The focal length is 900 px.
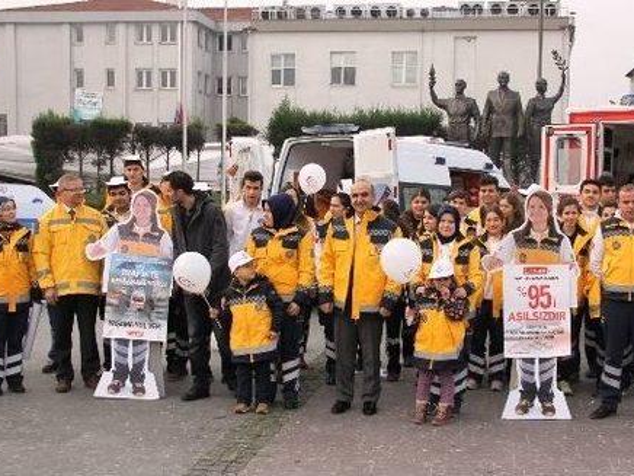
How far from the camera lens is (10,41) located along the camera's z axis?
5753cm

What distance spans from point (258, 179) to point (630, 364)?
3608 millimetres

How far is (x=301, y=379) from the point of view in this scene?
8536 mm

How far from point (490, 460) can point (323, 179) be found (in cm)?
569

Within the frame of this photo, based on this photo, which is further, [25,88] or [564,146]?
[25,88]

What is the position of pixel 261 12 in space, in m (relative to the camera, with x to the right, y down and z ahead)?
(-3.07, -12.42, 49.66)

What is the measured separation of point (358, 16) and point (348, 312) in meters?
43.2

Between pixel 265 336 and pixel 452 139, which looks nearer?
pixel 265 336

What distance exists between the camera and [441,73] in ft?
154

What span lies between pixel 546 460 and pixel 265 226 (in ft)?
9.37

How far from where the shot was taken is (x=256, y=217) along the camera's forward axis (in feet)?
27.2

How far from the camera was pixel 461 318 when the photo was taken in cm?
663

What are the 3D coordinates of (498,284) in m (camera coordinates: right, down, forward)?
(1.52, 0.39, 7.46)

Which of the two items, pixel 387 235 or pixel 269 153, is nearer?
pixel 387 235

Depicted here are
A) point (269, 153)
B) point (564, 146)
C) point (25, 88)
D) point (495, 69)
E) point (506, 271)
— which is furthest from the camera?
point (25, 88)

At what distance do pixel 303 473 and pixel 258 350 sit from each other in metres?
1.61

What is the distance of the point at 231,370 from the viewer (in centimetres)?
783

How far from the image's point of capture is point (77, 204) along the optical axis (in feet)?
25.7

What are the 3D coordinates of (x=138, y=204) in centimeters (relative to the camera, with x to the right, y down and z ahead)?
(-146, -28, 749)

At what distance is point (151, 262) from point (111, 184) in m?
0.94

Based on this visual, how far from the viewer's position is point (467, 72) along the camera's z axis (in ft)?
153

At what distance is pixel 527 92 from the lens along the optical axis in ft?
148

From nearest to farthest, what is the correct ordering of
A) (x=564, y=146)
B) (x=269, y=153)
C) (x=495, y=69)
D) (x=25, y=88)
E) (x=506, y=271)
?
(x=506, y=271), (x=564, y=146), (x=269, y=153), (x=495, y=69), (x=25, y=88)
